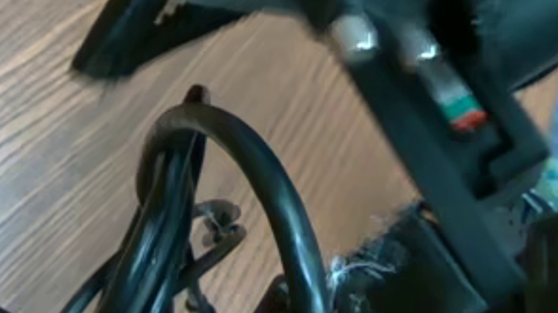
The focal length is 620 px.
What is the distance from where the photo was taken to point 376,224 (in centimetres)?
52.8

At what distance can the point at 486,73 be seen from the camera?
0.127 m

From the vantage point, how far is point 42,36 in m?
0.433

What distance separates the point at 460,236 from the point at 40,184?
0.338 m

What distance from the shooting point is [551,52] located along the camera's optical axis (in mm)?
140

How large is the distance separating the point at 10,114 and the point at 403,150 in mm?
345

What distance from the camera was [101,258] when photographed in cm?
41.1

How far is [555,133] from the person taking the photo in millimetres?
1086

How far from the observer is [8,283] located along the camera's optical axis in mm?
382

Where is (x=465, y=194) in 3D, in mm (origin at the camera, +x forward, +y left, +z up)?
(123, -38, -8)

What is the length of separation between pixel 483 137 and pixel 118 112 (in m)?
0.355

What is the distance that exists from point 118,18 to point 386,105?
9.3cm

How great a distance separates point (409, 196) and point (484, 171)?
17.27 inches

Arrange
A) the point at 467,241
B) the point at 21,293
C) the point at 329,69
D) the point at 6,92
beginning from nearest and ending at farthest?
the point at 467,241 < the point at 21,293 < the point at 6,92 < the point at 329,69

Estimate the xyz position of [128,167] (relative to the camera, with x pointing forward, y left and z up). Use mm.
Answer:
(436, 103, -7)

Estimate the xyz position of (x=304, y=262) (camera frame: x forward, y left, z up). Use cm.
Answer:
(8.6, -0.4, -1.4)

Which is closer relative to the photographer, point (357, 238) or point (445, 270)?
point (445, 270)

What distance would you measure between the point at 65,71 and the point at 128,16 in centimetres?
27.4

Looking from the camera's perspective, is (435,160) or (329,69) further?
(329,69)

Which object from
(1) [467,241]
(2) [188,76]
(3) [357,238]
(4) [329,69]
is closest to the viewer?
(1) [467,241]

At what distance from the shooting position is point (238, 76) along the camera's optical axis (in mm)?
503

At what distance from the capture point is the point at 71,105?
1.407ft

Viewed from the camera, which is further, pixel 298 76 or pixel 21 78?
pixel 298 76
